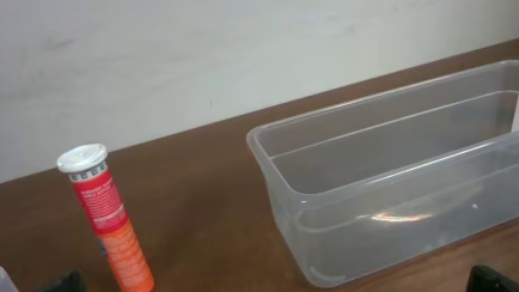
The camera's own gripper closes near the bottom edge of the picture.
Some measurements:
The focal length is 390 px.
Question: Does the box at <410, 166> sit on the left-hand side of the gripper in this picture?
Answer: No

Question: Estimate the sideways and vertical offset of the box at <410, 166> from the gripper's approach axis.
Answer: Right by 9.5 cm, down by 6.1 cm

